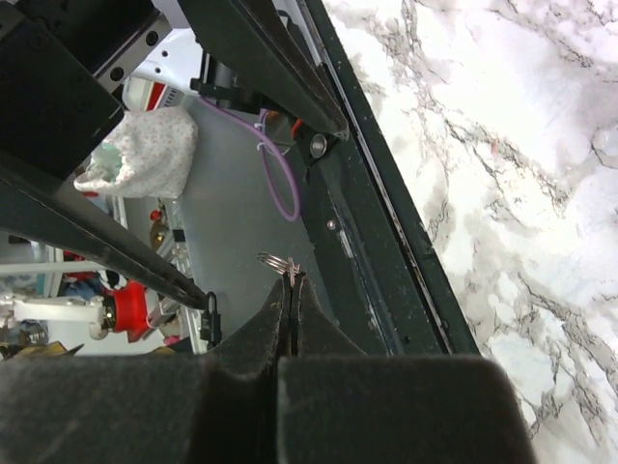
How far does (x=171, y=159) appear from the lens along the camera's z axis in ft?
2.433

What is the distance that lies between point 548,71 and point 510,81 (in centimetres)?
2.8

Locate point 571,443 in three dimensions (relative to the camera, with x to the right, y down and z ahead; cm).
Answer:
(19.0, 15.3, 27.5)

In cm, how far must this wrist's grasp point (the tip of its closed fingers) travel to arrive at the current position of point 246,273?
49.1

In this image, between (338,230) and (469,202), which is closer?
(469,202)

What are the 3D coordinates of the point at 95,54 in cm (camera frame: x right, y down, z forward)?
(-8.2, -6.8, 14.2)

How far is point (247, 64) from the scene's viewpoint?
5.38 inches

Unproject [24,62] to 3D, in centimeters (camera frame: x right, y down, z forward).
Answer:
(-8.6, -5.1, 11.2)

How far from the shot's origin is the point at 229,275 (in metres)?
0.674

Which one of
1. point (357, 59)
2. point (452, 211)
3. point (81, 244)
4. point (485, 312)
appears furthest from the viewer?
point (357, 59)

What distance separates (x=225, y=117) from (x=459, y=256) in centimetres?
49.9

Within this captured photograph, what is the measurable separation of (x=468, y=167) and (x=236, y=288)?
447 mm

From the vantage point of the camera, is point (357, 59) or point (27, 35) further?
point (357, 59)

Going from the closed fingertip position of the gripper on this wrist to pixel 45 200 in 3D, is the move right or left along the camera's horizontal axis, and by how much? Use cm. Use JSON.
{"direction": "left", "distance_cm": 6.8}

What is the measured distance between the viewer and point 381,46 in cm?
40.7

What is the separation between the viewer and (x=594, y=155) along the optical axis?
26.2 cm

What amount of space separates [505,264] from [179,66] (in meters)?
0.366

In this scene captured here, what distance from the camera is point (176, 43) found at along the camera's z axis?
38.4cm

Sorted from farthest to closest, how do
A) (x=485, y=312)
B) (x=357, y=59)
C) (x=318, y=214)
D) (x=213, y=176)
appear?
(x=213, y=176) > (x=318, y=214) > (x=357, y=59) > (x=485, y=312)

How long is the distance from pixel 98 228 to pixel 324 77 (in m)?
0.419

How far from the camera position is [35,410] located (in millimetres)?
31

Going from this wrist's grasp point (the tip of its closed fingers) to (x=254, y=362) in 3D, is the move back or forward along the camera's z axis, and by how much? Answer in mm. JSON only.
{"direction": "back", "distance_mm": 79}

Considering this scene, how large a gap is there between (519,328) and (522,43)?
0.740 feet

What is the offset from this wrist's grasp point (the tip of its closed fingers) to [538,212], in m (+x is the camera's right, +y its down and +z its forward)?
(0.181, -0.036, 0.141)

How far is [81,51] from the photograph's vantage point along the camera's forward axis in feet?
0.459

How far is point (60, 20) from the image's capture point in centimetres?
12.8

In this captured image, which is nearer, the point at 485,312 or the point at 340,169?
the point at 485,312
